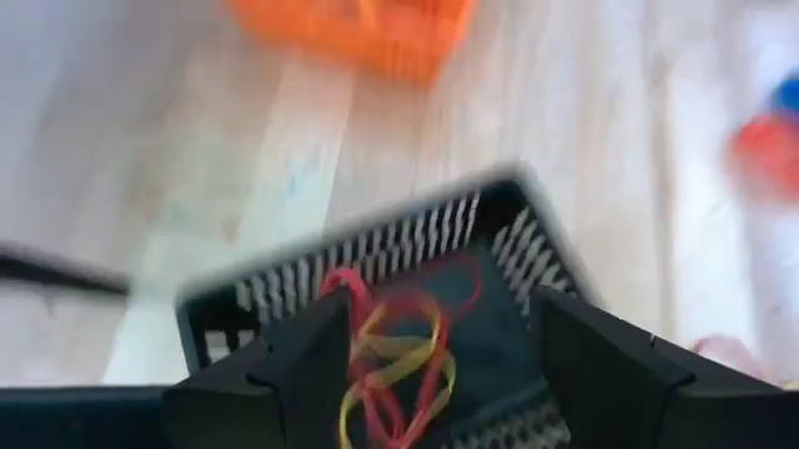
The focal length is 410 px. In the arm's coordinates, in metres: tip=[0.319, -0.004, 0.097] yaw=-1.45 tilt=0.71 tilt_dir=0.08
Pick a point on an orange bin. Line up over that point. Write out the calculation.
Orange bin: pixel (395, 36)
Going straight down, the gripper lands at: (415, 337)
Gap right in the picture ≈ -0.013 m
Gap up in the picture ≈ 0.154 m
Picture right, in the arm's axes = (cos(yaw), sin(yaw)) = (cos(-1.45), sin(-1.45)) = (0.121, -0.993)
Picture up, in the arm's axes = (-sin(yaw), cos(yaw)) = (0.993, 0.121)
Move = gap right * picture right + gap up * picture up = -0.013 * (0.121, -0.993) + 0.154 * (0.993, 0.121) = (0.151, 0.032) m
New position = tip + move = (0.319, -0.004) + (0.151, 0.032) = (0.470, 0.028) m
Length of the move = sqrt(0.151^2 + 0.032^2) = 0.154 m
Lined up to begin with (within 0.02 m)? 0.154 >= 0.02, so no
